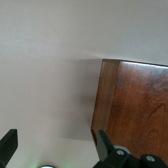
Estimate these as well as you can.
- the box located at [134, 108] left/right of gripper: Right.
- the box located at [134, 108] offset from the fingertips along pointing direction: 10.0 in.
